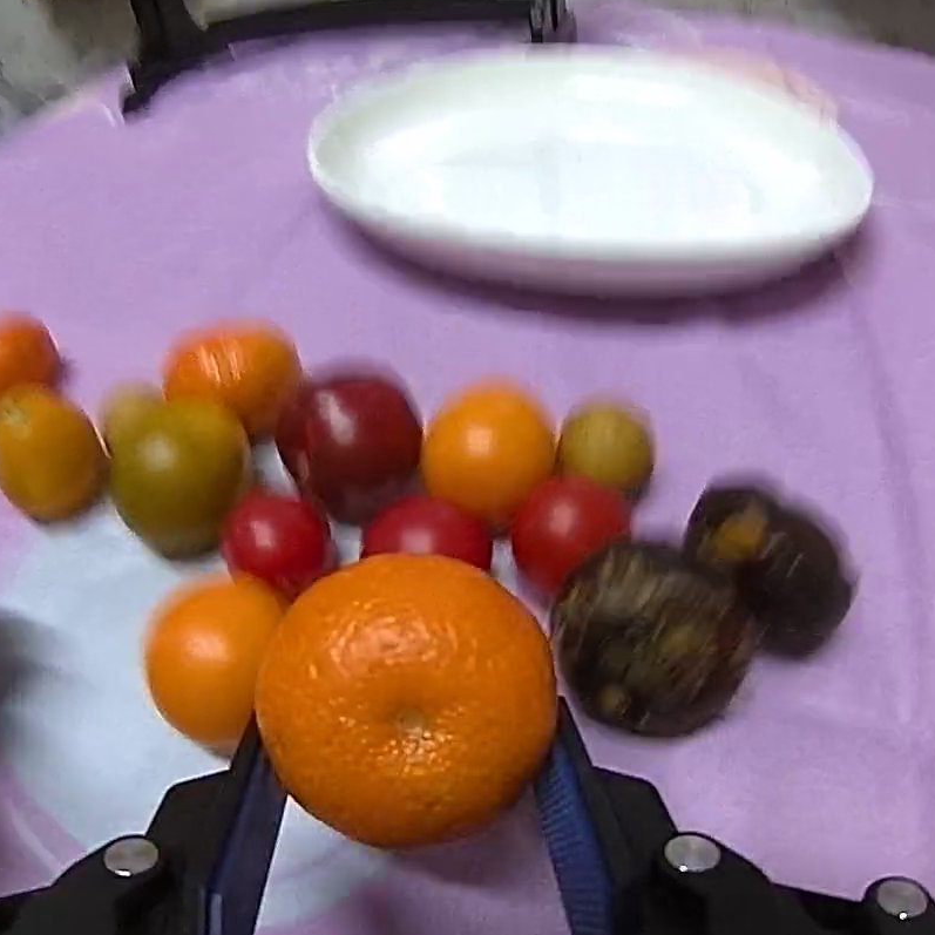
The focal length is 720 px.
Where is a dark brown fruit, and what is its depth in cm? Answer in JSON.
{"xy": [656, 641], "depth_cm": 13.0}
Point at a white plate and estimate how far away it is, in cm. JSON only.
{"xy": [532, 164], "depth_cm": 31.1}
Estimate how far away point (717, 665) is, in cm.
13.3
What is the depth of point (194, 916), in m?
0.069
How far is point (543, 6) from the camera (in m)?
0.388
